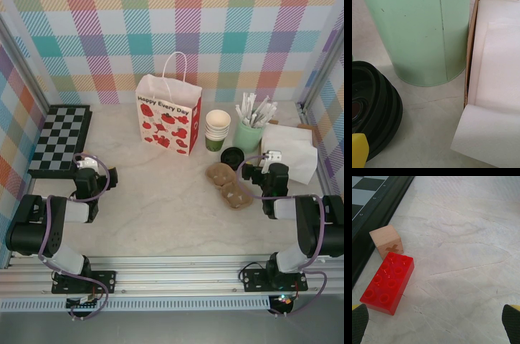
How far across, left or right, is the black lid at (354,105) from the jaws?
left: 8.9 cm
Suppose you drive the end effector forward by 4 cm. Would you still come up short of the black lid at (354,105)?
yes
